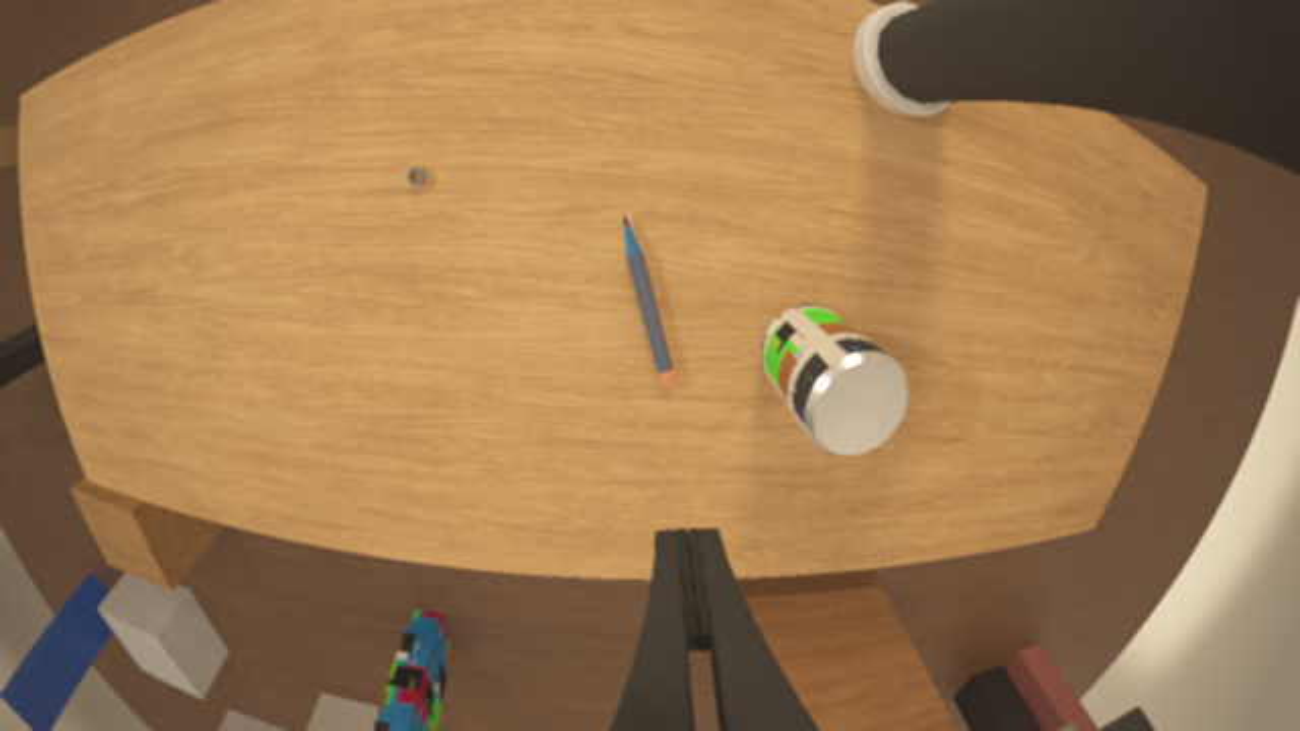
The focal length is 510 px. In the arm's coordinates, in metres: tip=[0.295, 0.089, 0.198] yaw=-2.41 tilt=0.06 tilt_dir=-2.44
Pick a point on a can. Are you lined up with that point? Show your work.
Can: pixel (833, 380)
Where the gripper would land: (636, 286)
Gap right in the picture ≈ 0.112 m
Gap up in the picture ≈ -0.034 m
Picture right, in the arm's axes = (cos(yaw), sin(yaw)) = (cos(-2.41), sin(-2.41)) = (-0.744, -0.668)
Picture up, in the arm's axes = (-sin(yaw), cos(yaw)) = (0.668, -0.744)
Move = gap right × picture right + gap up × picture up = 0.112 × (-0.744, -0.668) + (-0.034) × (0.668, -0.744) = (-0.106, -0.050) m
Goal = tip + move = (0.295, 0.089) + (-0.106, -0.050) = (0.189, 0.039) m
Distance to move = √((-0.106)² + (-0.050)²) = 0.117 m
Lined up (within 0.02 m)? 0.117 ≥ 0.02, so no
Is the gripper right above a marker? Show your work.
Marker: pixel (648, 307)
Where the gripper would land: (636, 286)
Gap right in the picture ≈ 0.009 m
Gap up in the picture ≈ -0.015 m
Picture right, in the arm's axes = (cos(yaw), sin(yaw)) = (cos(-2.41), sin(-2.41)) = (-0.744, -0.668)
Picture up, in the arm's axes = (-sin(yaw), cos(yaw)) = (0.668, -0.744)
Move = gap right × picture right + gap up × picture up = 0.009 × (-0.744, -0.668) + (-0.015) × (0.668, -0.744) = (-0.017, 0.005) m
Goal = tip + move = (0.295, 0.089) + (-0.017, 0.005) = (0.278, 0.094) m
Distance to move = √((-0.017)² + 0.005²) = 0.018 m
Lined up (within 0.02 m)? 0.018 < 0.02, so yes
